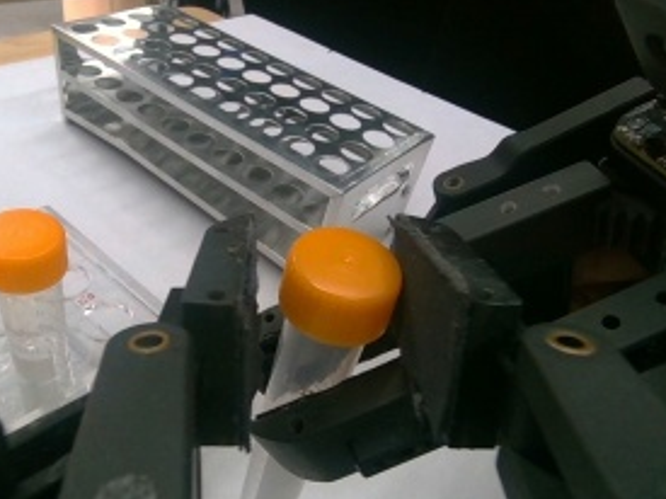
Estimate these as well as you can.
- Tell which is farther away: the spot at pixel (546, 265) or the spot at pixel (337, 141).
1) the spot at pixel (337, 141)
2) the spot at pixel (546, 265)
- 1) the spot at pixel (337, 141)
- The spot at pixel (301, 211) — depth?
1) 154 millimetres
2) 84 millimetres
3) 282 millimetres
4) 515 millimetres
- 3) 282 millimetres
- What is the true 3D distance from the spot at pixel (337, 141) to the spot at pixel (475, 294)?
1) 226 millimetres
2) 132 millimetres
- 1) 226 millimetres
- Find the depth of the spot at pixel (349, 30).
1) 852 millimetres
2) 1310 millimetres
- 2) 1310 millimetres
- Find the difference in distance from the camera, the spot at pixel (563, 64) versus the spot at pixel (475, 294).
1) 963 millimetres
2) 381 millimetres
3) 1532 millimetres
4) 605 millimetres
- 1) 963 millimetres
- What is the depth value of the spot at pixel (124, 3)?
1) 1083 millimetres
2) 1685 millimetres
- 2) 1685 millimetres
